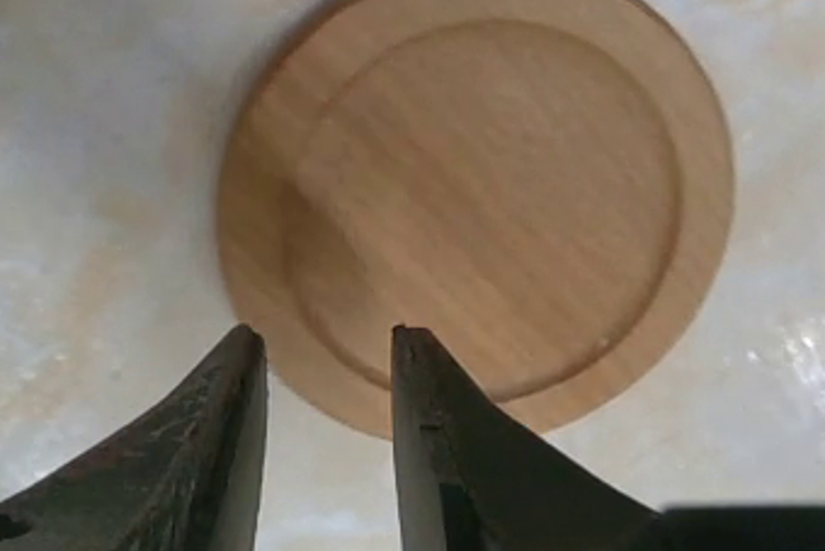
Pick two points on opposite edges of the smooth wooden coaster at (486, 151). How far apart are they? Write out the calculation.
True size ≈ 9.0 cm
Edges: (220, 206), (731, 183)
Size in the image = √((731 − 220)² + (206 − 183)²) = 512 px
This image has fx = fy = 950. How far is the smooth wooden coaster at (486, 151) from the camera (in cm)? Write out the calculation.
Distance from the camera = focal length × true size / size in the image = 950 × 9.0 / 512 = 16.7 cm
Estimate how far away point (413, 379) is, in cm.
12.2
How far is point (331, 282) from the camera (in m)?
0.166
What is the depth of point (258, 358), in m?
0.140
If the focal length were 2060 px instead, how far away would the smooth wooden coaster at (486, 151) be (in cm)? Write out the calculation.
Distance from the camera = focal length × true size / size in the image = 2060 × 9.0 / 512 = 36.2 cm
